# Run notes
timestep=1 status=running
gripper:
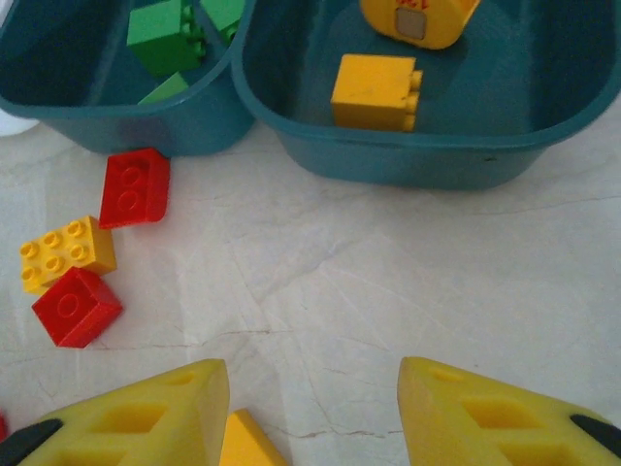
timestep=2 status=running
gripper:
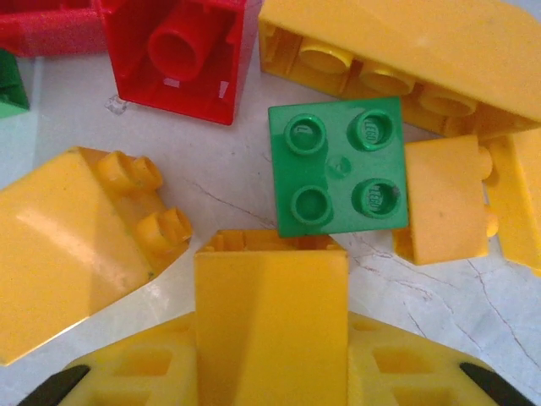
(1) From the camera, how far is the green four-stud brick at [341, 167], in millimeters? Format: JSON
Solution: {"answer_mm": 78}
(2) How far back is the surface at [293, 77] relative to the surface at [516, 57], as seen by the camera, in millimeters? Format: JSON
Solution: {"answer_mm": 29}
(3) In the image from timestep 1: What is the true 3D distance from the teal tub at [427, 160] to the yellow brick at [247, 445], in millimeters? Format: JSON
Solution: {"answer_mm": 149}
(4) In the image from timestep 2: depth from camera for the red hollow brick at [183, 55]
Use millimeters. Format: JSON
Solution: {"answer_mm": 81}
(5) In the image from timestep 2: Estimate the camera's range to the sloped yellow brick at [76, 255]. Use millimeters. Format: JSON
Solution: {"answer_mm": 67}
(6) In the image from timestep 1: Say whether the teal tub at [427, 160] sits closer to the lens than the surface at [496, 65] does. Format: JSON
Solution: {"answer": true}
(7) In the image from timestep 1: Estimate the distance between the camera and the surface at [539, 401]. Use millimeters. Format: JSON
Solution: {"answer_mm": 67}
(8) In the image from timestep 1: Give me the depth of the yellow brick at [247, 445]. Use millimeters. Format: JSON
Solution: {"answer_mm": 170}
